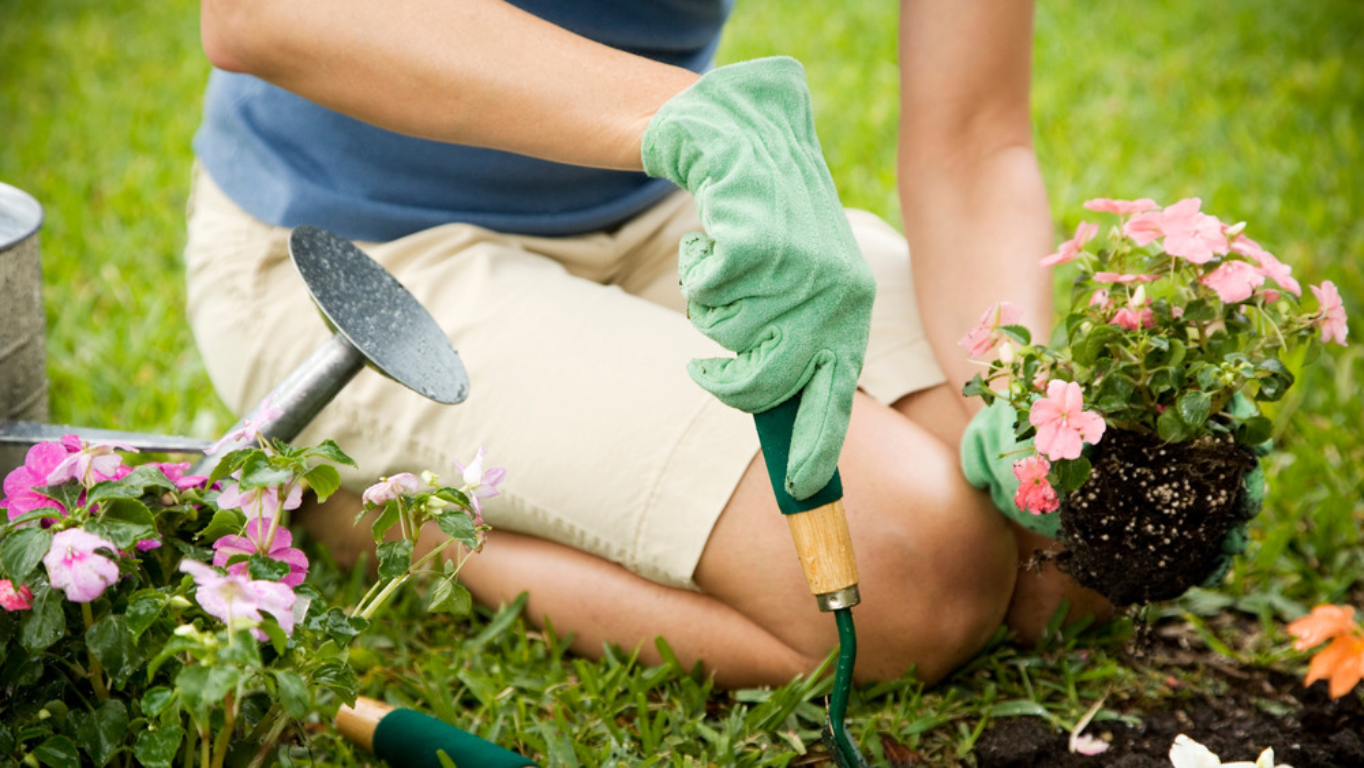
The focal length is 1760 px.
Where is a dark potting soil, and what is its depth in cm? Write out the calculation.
Position in the image: (1151, 514)
Opposite edges: (1071, 574), (1243, 448)
Size in pixels = √((1243 − 1071)² + (574 − 448)²) = 213 px
Actual size ≈ 10.6 cm
Distance = focal length × actual size ÷ size in pixels = 1760 × 10.6 ÷ 213 = 87.6 cm
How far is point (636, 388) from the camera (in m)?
0.99
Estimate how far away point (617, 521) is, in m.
0.97
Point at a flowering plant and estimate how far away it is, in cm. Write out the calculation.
Position in the image: (1149, 343)
Opposite edges: (988, 403), (1329, 283)
Size in pixels = √((1329 − 988)² + (403 − 283)²) = 361 px
Actual size ≈ 17.5 cm
Distance = focal length × actual size ÷ size in pixels = 1760 × 17.5 ÷ 361 = 85.3 cm
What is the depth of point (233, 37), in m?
0.90
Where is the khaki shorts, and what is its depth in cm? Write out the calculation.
Position in the image: (535, 371)
Opposite edges: (191, 317), (939, 382)
Size in pixels = √((939 − 191)² + (382 − 317)²) = 751 px
Actual size ≈ 43.1 cm
Distance = focal length × actual size ÷ size in pixels = 1760 × 43.1 ÷ 751 = 101.0 cm
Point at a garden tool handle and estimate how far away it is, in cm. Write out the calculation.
Position in the image: (810, 516)
Opposite edges: (769, 409), (846, 606)
Size in pixels = √((846 − 769)² + (606 − 409)²) = 212 px
Actual size ≈ 9.8 cm
Distance = focal length × actual size ÷ size in pixels = 1760 × 9.8 ÷ 212 = 81.4 cm
